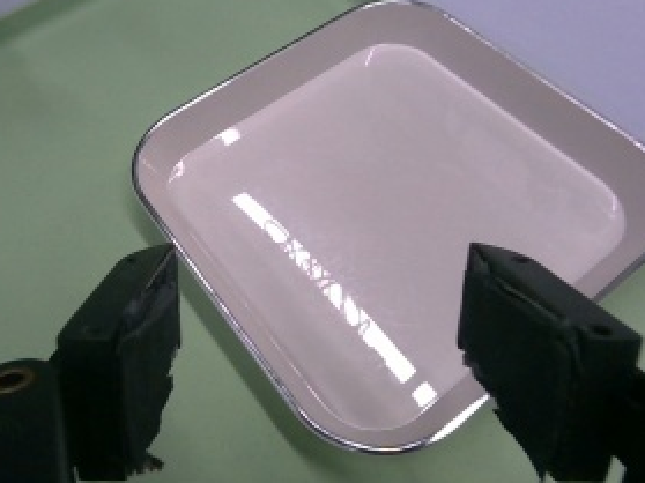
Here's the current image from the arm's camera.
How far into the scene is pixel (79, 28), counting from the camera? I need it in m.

0.255

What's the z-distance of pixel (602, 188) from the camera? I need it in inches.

7.8

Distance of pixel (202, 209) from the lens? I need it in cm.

19.8

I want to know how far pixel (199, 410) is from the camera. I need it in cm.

16.1

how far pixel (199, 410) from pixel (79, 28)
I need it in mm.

211

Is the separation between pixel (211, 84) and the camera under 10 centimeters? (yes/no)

No.

